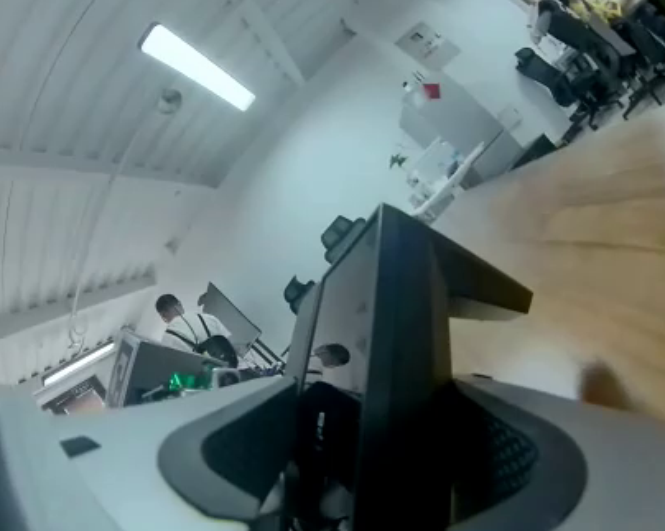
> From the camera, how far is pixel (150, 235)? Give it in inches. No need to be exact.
107in
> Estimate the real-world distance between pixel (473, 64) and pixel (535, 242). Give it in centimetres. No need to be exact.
277cm
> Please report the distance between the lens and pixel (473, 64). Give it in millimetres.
1771mm
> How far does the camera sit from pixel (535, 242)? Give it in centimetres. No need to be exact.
20cm
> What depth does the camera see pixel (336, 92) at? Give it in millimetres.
2297mm
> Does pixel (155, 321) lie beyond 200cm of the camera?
yes
